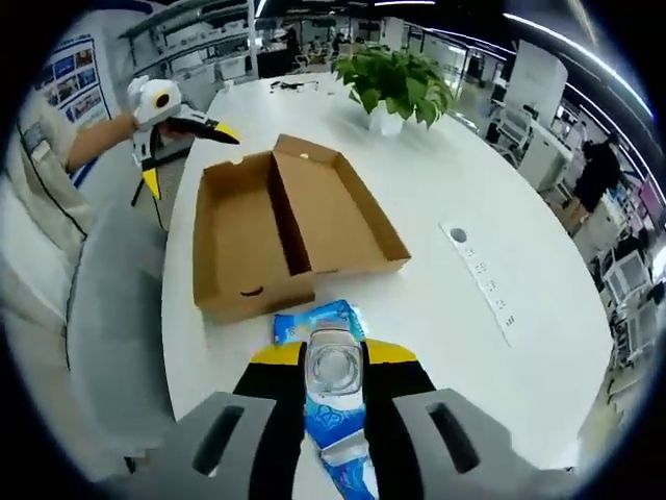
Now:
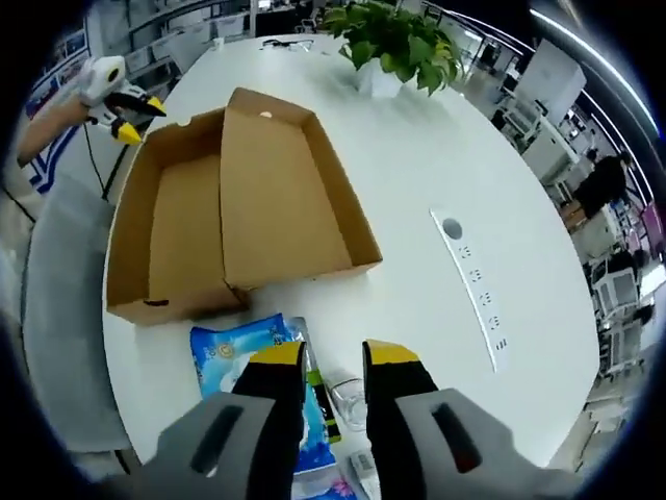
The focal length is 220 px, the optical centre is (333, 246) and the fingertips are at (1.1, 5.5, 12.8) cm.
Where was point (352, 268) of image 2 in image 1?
[387, 263]
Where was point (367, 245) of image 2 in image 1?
[397, 246]
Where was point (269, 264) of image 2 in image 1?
[333, 259]
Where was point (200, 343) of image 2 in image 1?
[283, 325]
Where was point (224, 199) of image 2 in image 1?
[298, 218]
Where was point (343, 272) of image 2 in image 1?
[381, 267]
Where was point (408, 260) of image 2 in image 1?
[426, 261]
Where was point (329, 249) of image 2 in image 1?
[369, 249]
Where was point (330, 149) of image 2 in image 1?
[359, 180]
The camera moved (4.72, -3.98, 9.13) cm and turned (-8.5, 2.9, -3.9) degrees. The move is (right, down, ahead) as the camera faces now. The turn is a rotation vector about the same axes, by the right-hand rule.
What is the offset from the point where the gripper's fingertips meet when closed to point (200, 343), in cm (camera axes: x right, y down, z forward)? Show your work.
Same point in image 1: (283, 325)
Lens distortion: too large to triangulate
Depth ≈ 16.9 cm
Right of the camera ≈ -12.9 cm
Down from the camera ≈ 9.4 cm
From the fingertips = (right, down, depth) − fingertips = (-12.9, 9.4, 16.9) − (1.1, 5.5, 12.8) = (-14.0, 3.9, 4.1) cm
Is that point where the fingertips would close? no
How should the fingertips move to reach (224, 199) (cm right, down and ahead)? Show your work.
Same point in image 1: (298, 218)
Lens distortion: too large to triangulate
Depth ≈ 19.4 cm
Right of the camera ≈ -10.8 cm
Down from the camera ≈ -4.6 cm
From the fingertips = (right, down, depth) − fingertips = (-10.8, -4.6, 19.4) − (1.1, 5.5, 12.8) = (-11.9, -10.1, 6.6) cm
Is that point where the fingertips would close? no
